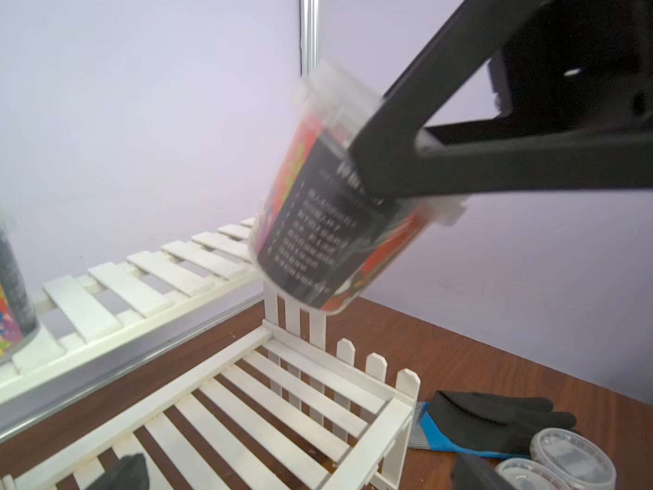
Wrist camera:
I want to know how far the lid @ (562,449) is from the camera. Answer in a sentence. I'd say 13.5 inches.
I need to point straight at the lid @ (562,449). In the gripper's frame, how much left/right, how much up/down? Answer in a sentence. You'd move 11.9 inches to the right and 8.6 inches down.
